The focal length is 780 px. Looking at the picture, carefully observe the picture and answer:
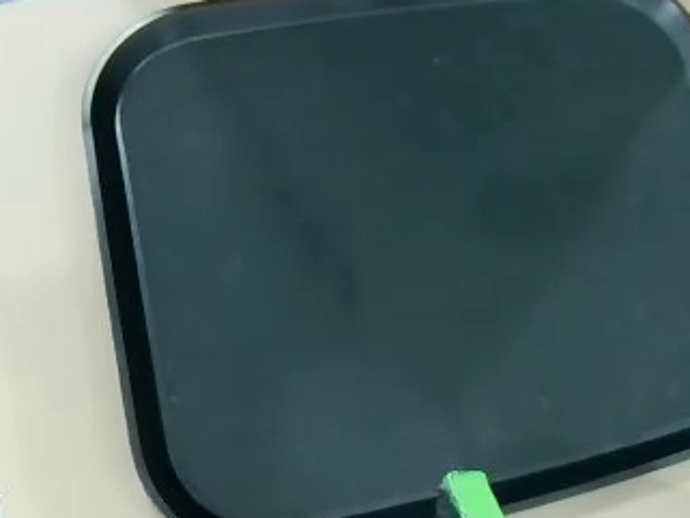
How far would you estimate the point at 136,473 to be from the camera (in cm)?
32.0

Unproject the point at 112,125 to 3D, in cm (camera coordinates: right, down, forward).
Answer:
(-11.0, -6.5, 35.8)

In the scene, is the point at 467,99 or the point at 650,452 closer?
the point at 650,452

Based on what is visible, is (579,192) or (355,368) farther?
(579,192)

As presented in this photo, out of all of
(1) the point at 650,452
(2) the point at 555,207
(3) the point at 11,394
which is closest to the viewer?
(3) the point at 11,394

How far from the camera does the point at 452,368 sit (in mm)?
350

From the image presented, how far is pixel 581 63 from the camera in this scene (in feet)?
1.337

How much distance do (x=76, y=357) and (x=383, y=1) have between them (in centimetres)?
23.9

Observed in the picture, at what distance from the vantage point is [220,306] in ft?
1.128

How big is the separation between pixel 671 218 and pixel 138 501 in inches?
11.78

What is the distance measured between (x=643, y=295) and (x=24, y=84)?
32.9cm

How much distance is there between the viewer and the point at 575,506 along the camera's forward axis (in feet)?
1.128

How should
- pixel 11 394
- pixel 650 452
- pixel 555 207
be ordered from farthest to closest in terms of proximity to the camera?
pixel 555 207 → pixel 650 452 → pixel 11 394

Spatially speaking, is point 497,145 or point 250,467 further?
point 497,145

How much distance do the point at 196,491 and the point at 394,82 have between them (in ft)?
0.717

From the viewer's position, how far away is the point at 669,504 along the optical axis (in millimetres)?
350

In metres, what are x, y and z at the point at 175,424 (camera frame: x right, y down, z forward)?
(-0.073, 0.072, 0.326)

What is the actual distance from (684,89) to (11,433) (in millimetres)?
397

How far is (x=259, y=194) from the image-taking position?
361 mm

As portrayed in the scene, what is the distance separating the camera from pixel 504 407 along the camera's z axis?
0.349m

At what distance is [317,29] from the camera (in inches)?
15.36

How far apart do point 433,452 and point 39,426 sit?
0.175 meters

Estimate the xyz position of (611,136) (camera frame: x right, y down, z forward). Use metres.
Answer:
(0.143, -0.065, 0.397)
